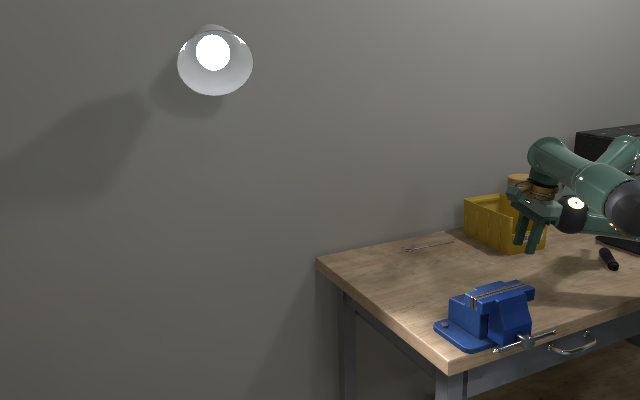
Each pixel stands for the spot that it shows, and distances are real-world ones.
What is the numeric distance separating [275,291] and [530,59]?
3.883 feet

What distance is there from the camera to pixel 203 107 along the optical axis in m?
1.376

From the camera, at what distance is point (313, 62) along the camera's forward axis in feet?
4.852

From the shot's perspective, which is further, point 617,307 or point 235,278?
point 235,278

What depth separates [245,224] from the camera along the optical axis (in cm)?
150.4

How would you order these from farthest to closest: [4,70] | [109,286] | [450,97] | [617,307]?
[450,97], [109,286], [617,307], [4,70]

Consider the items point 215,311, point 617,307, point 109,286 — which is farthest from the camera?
point 215,311

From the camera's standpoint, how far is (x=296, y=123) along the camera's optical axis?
4.920ft

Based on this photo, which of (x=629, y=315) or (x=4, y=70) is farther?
(x=629, y=315)

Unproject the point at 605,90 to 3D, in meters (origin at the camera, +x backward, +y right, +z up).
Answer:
(-2.019, 1.104, 0.424)

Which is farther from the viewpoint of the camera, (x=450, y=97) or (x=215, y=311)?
(x=450, y=97)

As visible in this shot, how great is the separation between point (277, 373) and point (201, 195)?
645mm

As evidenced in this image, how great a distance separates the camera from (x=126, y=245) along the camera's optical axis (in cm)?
137.3

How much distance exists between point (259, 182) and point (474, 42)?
2.777 ft

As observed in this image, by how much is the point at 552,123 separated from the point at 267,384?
1.378 m

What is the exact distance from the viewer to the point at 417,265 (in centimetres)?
153.6

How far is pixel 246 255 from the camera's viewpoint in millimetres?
1528

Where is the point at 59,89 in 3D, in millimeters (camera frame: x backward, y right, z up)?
(-1224, -611, 259)

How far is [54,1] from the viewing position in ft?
3.869

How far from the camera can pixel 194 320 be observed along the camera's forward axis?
4.937ft

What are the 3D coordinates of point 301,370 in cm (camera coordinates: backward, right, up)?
(-170.8, -6.1, -55.8)

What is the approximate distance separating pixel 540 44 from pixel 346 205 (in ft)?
2.976

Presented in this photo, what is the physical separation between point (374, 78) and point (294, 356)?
912 millimetres
